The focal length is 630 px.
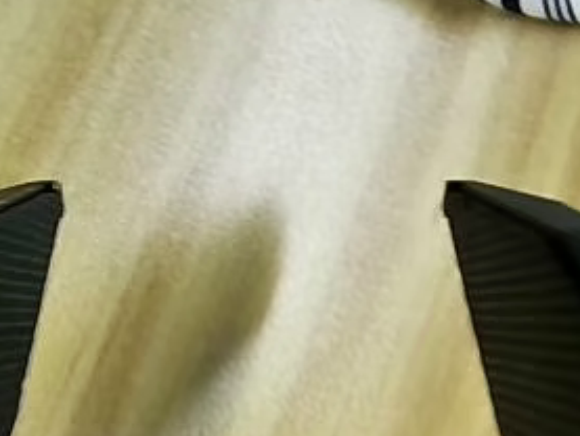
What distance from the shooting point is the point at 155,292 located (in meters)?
0.12

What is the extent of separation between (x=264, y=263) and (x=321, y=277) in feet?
0.04

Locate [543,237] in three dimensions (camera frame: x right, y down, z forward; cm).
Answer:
(2.8, 0.2, 7.3)

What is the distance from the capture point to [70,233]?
0.12 metres

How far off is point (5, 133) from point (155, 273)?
3.7cm

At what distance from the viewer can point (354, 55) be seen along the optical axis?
0.447ft

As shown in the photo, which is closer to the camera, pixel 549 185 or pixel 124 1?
pixel 124 1

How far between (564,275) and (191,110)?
78 millimetres

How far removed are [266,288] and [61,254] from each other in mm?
40

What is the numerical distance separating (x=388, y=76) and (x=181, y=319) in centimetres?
6.8

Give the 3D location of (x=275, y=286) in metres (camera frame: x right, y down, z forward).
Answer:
(-0.003, 0.013, 0.128)

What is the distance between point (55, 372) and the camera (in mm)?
113

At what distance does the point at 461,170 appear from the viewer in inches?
5.70

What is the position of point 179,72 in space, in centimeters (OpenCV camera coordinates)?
(-2.2, -2.9, 12.3)

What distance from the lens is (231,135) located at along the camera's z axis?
12.6 centimetres

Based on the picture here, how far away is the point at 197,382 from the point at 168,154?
0.143 ft

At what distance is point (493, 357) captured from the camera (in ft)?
0.33

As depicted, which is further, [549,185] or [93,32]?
[549,185]

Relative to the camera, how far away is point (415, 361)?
0.455 ft

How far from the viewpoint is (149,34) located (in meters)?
0.12
